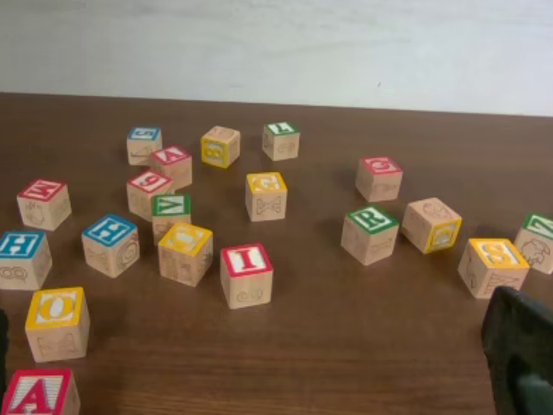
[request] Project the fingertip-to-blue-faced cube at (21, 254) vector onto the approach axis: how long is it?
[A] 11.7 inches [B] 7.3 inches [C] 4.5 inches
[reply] [B]
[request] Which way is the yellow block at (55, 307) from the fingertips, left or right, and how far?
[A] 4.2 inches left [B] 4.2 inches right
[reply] [A]
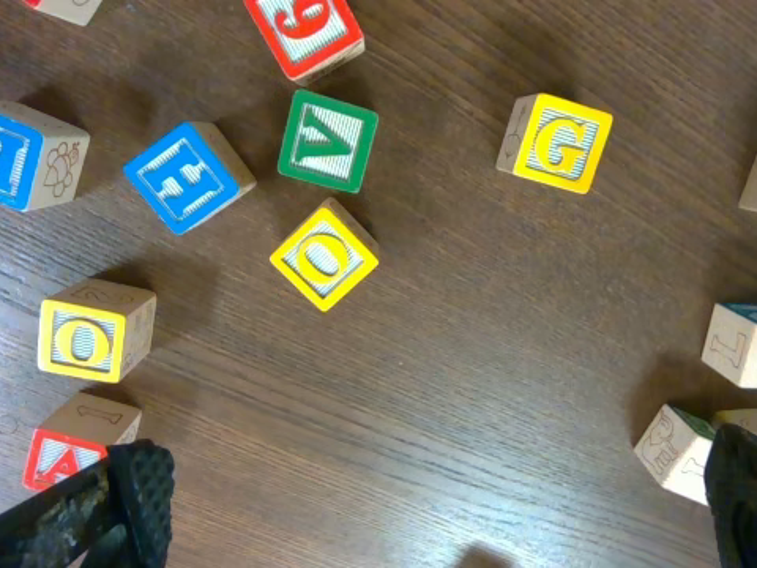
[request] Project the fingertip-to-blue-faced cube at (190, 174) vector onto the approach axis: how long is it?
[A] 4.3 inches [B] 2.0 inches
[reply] [A]
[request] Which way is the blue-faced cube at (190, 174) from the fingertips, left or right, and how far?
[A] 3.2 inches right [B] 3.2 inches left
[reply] [B]
